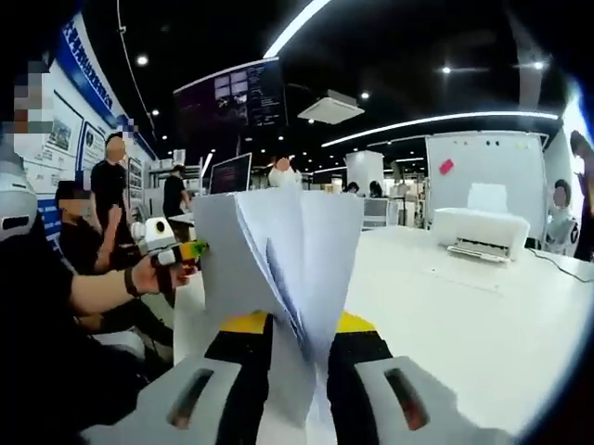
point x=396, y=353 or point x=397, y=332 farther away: point x=397, y=332
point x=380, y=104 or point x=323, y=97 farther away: point x=380, y=104
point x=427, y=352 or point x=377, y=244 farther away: point x=377, y=244
